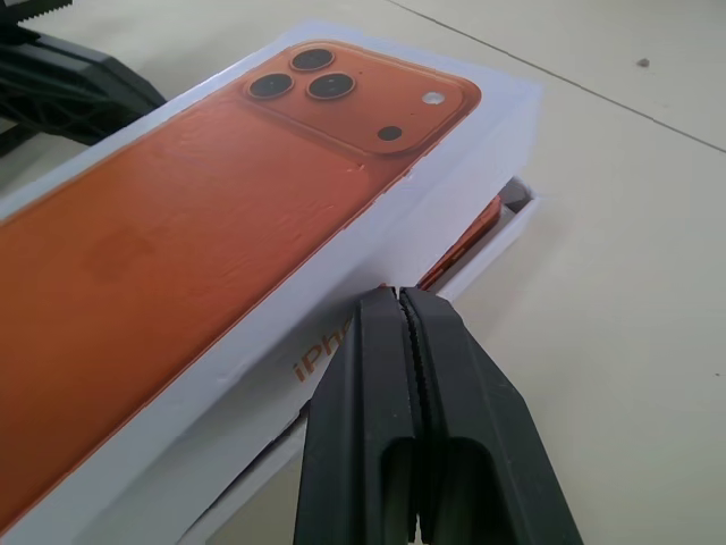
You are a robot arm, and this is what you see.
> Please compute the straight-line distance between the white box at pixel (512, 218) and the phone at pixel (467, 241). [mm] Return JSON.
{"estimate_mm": 27}
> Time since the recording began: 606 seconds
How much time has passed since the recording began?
606 seconds have passed since the recording began.
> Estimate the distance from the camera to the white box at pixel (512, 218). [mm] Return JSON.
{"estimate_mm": 150}
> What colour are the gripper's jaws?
The gripper's jaws are black.
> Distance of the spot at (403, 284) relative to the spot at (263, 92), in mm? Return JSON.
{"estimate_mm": 76}
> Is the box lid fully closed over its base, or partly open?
The lid is partly open, leaving a gap above the base.
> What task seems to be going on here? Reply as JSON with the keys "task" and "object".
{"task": "opening or closing a box", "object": "phone box"}
